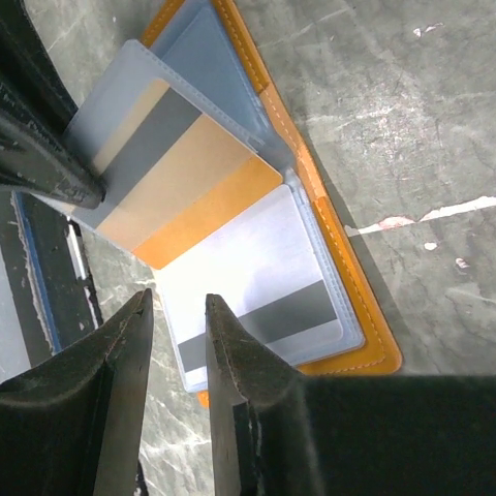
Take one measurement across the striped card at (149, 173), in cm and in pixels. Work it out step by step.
Real size ~ 5.4 cm
Edges: (106, 139), (218, 228)
Size in the image = sqrt((218 - 106)**2 + (228 - 139)**2) = 143 px
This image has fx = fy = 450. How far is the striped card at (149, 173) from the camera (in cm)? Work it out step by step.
Distance = focal length * real size / size in the image = 450 * 5.4 / 143 = 17.0 cm
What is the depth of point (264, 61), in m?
0.156
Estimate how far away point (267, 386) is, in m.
0.073
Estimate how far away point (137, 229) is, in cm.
19.2
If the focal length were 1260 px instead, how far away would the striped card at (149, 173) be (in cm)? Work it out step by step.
Distance = focal length * real size / size in the image = 1260 * 5.4 / 143 = 47.6 cm
